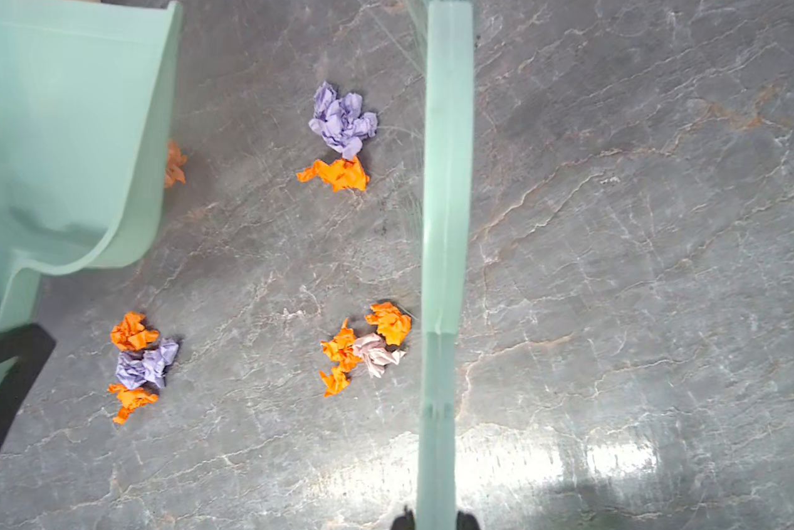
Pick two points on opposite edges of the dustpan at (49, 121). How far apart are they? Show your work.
True span ≈ 15.4 cm
Edges: (29, 320), (62, 0)
Span in the image = √((62 − 29)² + (320 − 0)²) = 322 px
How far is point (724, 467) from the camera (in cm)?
27.4
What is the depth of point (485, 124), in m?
0.310
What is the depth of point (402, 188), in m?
0.329
